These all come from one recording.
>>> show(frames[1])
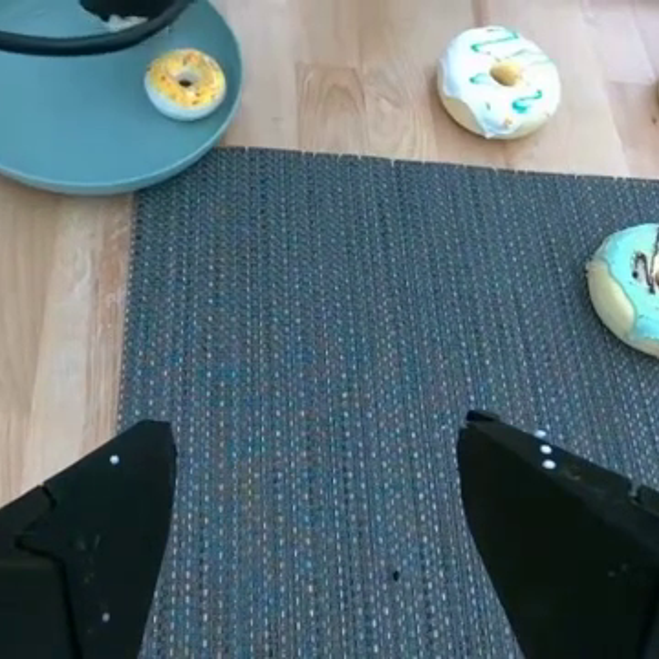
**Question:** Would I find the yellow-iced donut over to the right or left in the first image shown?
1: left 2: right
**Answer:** 1: left

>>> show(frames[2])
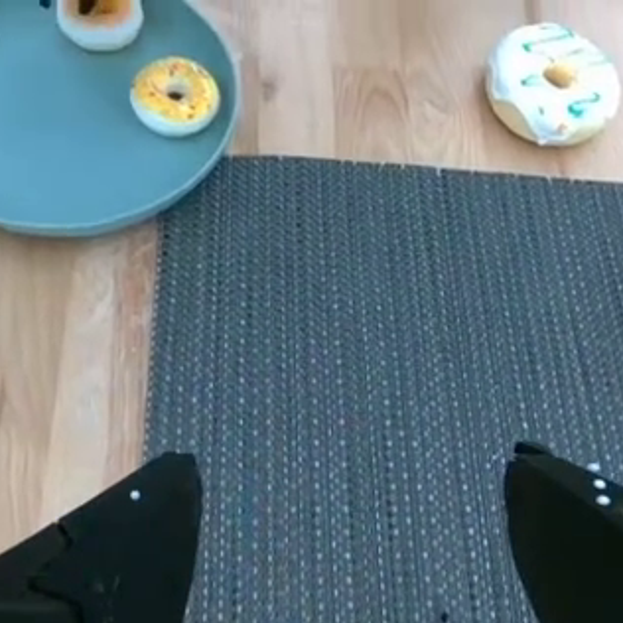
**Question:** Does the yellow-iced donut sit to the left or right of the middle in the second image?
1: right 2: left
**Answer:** 2: left

